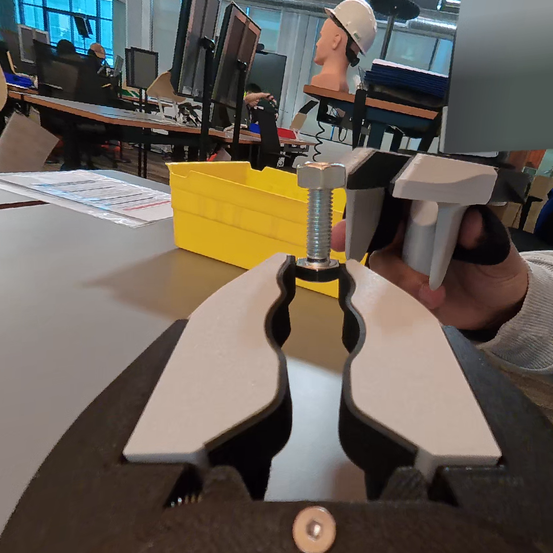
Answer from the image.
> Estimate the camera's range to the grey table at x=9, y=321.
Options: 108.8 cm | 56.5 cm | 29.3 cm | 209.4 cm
29.3 cm
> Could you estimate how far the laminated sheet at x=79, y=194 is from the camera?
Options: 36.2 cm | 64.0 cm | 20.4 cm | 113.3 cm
64.0 cm
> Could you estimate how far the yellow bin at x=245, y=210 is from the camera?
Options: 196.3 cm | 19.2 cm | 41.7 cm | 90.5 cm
41.7 cm
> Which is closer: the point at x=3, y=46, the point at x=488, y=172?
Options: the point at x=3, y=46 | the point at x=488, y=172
the point at x=488, y=172
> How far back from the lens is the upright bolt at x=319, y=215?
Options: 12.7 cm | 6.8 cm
12.7 cm
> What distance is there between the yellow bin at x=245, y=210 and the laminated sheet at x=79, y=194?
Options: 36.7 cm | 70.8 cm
36.7 cm
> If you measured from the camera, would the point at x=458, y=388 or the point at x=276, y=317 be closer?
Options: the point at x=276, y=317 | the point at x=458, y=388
the point at x=458, y=388
